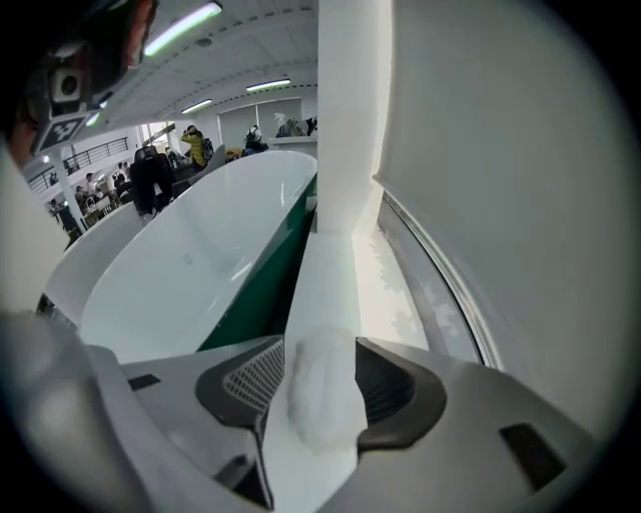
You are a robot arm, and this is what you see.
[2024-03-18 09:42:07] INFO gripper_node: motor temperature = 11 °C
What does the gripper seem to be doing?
It seems to be picking up or placing a whitish object on the white ledge.

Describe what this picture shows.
A fisheye view from a gripper shows a white object held or seen between two dark-padded fingers over a narrow white ledge, with a large white curved surface to the left and people in a bright room behind.

point (319, 157) further from lens than point (271, 152)
Return a boolean.
false

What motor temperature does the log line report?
11 °C

Please identify which of point (205, 331) and the ledge at pixel (336, 270) is nearest the camera. Use a full sentence.
Point (205, 331) and the ledge at pixel (336, 270) differ in depth, and the closer of them is point (205, 331).

What's the depth to point (255, 258)? Give it in mm. A rough figure will do. Use a full sentence.
Point (255, 258) has a depth from the camera of 242 mm.

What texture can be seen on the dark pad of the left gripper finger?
It has a grid-like pattern of small raised or recessed marks.

